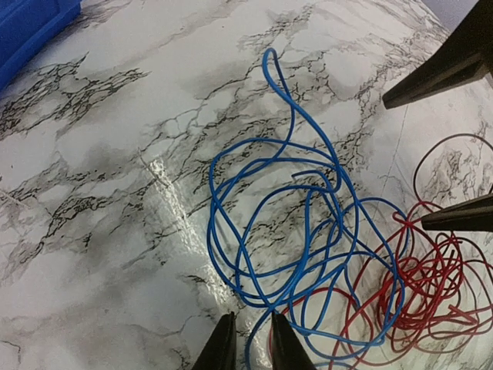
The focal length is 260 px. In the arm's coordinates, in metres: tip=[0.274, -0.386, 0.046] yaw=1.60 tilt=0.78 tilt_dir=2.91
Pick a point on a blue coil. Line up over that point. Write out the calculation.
Blue coil: at (313, 261)
Spot straight below the gripper: (237, 312)
Offset right in the image ~ 0.046 m
Offset up in the image ~ 0.027 m
Image right, in the arm's axes = (cos(yaw), sin(yaw)) = (cos(1.60), sin(1.60)) = (-0.029, 1.000)
Image up, in the arm's axes = (-sin(yaw), cos(yaw)) = (-1.000, -0.029)
Move = offset right * image right + offset up * image up = 0.046 * (-0.029, 1.000) + 0.027 * (-1.000, -0.029) = (-0.028, 0.045) m
Target = tip + move = (0.274, -0.386) + (-0.028, 0.045) = (0.246, -0.341) m
Distance to move = sqrt((-0.028)**2 + 0.045**2) = 0.053 m
Lined up already (within 0.02 m)? 0.053 >= 0.02, so no
